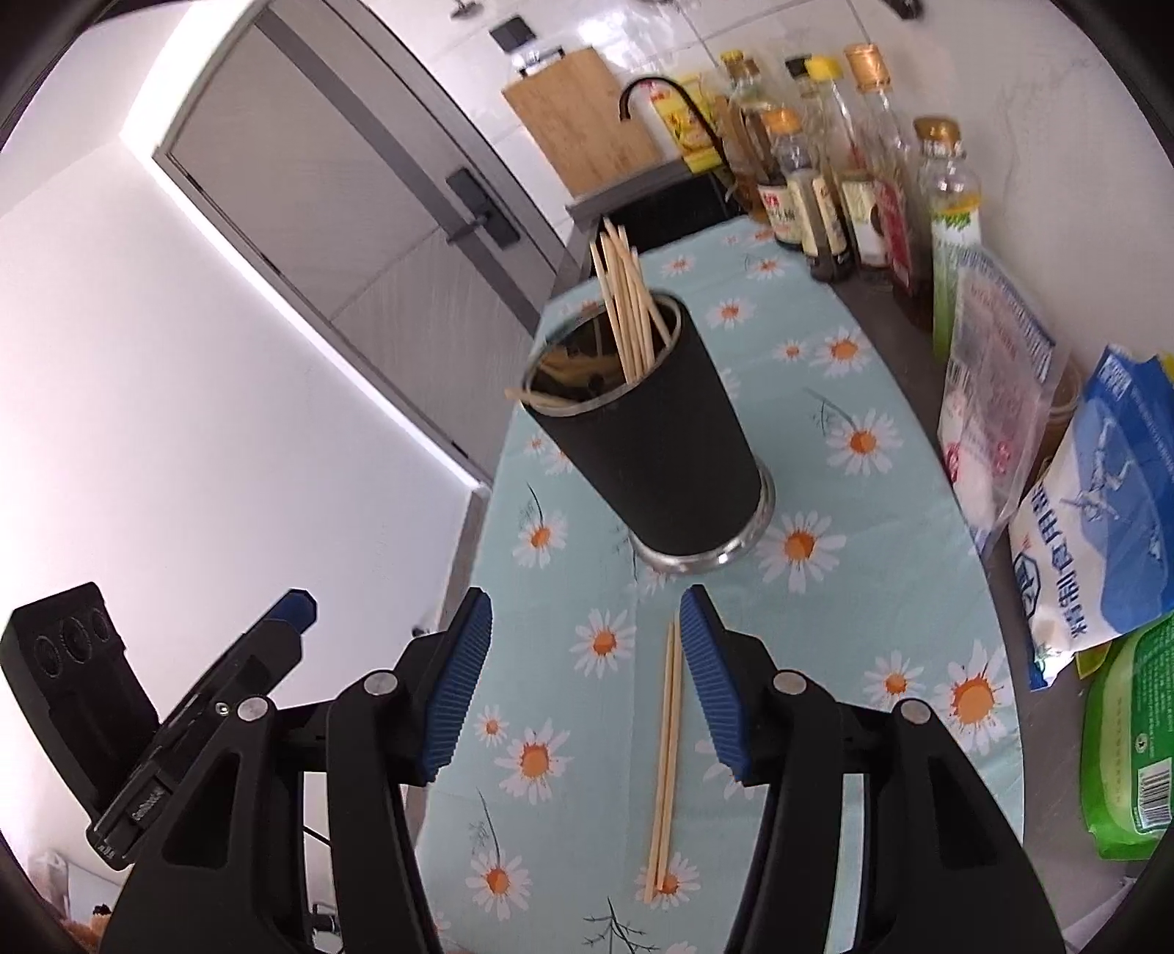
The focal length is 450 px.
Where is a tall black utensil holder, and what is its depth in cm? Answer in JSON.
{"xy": [662, 448], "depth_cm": 23.1}
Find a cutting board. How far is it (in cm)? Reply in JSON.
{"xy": [569, 104], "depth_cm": 78.0}
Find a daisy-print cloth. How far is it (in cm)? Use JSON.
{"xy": [862, 588], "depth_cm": 23.5}
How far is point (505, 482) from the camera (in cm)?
50.0
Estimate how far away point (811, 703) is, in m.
0.067
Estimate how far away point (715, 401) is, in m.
0.239
